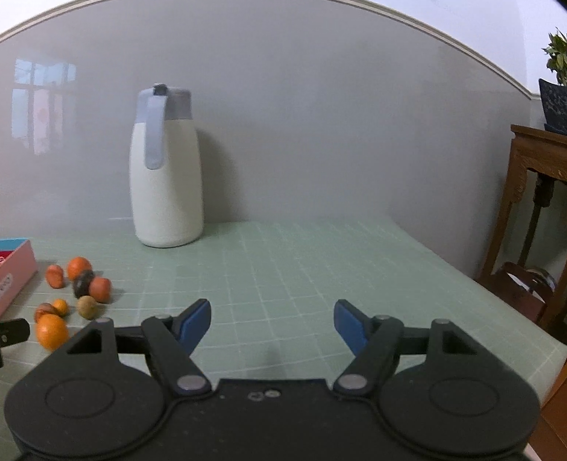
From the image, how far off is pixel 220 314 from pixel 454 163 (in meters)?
0.739

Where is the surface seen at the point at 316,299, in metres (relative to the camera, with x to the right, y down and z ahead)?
(0.040, 0.083, 0.322)

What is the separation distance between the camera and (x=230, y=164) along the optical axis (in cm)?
53.1

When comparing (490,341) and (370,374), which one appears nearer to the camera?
(370,374)

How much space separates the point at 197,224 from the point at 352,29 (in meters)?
0.542

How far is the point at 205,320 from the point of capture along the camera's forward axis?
4.71 inches

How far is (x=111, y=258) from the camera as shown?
0.380m

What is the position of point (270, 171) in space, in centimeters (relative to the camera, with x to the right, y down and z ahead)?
(-2.7, -12.2, 55.5)

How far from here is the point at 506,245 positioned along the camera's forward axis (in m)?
0.744

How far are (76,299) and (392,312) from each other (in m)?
0.399

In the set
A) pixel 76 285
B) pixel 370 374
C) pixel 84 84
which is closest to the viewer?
pixel 370 374

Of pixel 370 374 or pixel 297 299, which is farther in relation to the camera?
pixel 297 299

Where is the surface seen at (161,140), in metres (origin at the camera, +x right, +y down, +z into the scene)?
(-0.163, -0.122, 0.329)

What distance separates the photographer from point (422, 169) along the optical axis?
0.642 meters

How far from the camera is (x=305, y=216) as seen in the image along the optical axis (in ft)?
1.994

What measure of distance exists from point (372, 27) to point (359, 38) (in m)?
0.057

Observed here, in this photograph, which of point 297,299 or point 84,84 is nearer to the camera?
point 297,299

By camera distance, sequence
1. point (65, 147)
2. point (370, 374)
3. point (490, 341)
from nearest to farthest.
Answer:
point (370, 374) → point (490, 341) → point (65, 147)

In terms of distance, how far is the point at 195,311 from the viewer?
11.1 cm

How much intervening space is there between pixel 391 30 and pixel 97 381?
29.80 inches

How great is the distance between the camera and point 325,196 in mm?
603

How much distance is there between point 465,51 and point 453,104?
195 mm

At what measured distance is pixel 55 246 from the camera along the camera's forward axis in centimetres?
39.5
